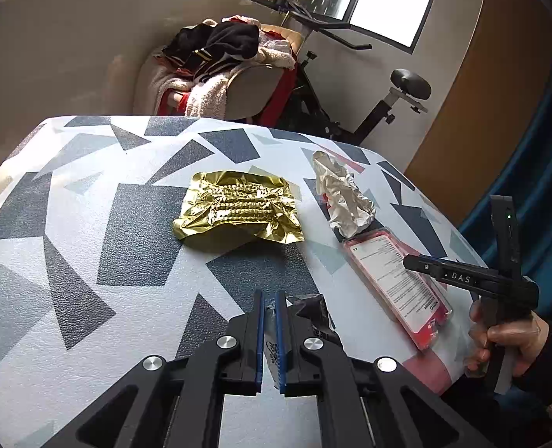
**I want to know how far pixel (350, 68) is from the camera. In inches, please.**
Approximately 44.9 in.

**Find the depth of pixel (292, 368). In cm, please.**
It's about 6.9 cm away.

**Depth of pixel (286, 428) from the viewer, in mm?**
It's roughly 123 mm from the lens.

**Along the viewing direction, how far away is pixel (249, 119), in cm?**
Depth: 97.8 cm.

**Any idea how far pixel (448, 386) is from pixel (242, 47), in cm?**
Best guess: 95.9 cm.

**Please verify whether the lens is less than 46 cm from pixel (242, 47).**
No

